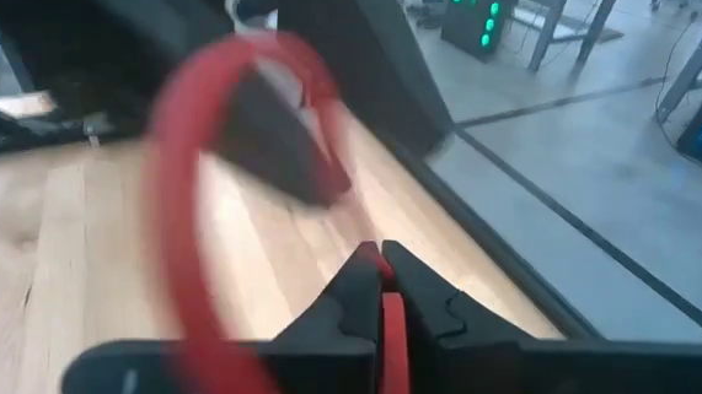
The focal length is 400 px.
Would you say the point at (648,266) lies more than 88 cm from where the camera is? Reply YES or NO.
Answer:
YES
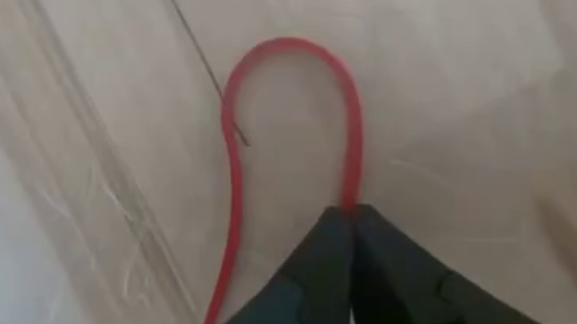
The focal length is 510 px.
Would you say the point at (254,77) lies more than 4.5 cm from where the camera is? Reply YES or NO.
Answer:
YES
